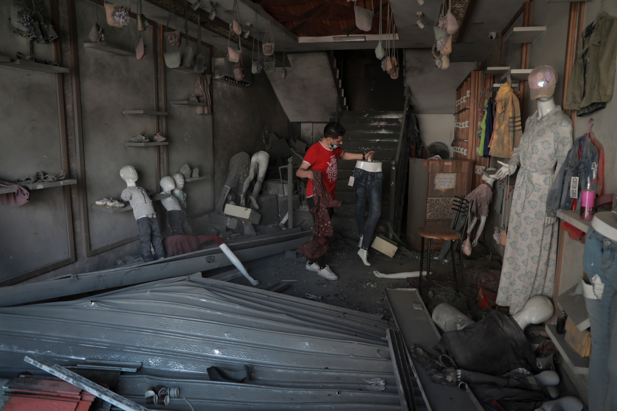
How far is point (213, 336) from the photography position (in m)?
2.70

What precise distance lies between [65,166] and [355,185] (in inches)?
125

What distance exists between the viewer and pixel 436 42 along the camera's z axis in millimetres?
3713

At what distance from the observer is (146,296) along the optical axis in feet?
9.55

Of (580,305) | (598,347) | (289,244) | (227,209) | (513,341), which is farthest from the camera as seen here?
(227,209)

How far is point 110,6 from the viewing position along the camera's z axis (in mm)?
3400

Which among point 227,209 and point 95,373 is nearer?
point 95,373

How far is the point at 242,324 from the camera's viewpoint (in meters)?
2.76

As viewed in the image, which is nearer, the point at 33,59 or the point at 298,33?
the point at 33,59

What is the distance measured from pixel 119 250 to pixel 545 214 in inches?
175

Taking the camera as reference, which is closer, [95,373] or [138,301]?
[95,373]

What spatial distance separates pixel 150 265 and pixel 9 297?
1118 millimetres

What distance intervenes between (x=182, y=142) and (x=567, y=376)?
205 inches

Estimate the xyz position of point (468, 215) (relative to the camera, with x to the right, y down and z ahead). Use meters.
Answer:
(1.52, 0.09, 3.74)

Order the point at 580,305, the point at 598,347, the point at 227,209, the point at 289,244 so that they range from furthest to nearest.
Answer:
the point at 227,209
the point at 289,244
the point at 580,305
the point at 598,347

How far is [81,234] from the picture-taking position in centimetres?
420

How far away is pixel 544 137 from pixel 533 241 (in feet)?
2.49

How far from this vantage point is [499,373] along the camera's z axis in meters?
2.47

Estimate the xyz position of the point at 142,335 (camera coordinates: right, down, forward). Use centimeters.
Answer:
(-114, 89, 271)

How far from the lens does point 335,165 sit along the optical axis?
4508mm

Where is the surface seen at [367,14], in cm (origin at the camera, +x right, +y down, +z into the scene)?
(58, -188, 388)

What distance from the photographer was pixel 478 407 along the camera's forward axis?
2105 millimetres

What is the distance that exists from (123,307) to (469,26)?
5.13 meters
